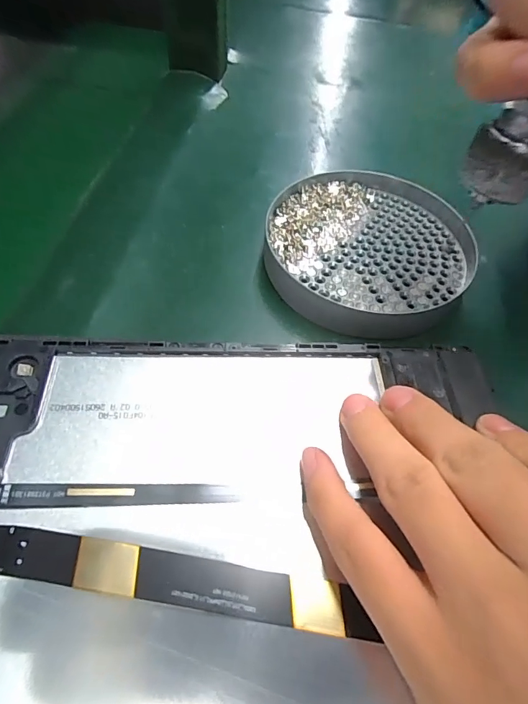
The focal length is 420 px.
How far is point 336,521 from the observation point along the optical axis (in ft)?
0.40

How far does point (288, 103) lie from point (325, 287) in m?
0.21

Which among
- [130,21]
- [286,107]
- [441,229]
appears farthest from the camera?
[130,21]

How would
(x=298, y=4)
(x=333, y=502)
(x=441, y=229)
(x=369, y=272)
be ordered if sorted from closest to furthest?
(x=333, y=502), (x=369, y=272), (x=441, y=229), (x=298, y=4)

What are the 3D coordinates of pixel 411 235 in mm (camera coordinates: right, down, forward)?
(86, -68, 246)

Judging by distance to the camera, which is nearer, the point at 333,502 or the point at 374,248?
the point at 333,502

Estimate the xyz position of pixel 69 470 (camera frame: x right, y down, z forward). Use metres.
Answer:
(-0.064, 0.039, 0.140)

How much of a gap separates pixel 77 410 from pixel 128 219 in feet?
0.45

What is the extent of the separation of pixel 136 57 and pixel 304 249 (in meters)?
0.36

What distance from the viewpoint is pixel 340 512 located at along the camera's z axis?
0.12 metres

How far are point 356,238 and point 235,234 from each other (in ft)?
0.23

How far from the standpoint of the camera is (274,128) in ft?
1.06

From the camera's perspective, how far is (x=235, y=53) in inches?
15.38

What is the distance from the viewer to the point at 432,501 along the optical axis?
0.367ft

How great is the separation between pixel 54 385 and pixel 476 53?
0.577ft

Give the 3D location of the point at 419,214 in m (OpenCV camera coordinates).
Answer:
(0.095, -0.084, 0.258)

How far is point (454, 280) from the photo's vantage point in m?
0.23

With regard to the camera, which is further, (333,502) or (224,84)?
(224,84)

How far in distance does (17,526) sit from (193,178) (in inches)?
8.97

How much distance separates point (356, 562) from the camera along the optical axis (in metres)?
0.11

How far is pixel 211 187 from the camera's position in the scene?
0.908ft

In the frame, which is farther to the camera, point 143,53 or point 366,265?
point 143,53

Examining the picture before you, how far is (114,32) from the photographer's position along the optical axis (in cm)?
42.3
